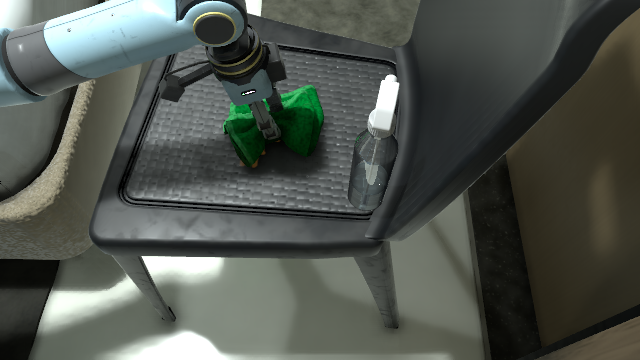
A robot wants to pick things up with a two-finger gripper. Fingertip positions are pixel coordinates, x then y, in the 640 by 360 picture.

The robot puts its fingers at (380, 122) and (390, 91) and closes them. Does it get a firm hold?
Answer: No

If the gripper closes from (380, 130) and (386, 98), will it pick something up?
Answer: No

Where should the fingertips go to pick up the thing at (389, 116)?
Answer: [[364, 110], [403, 118]]

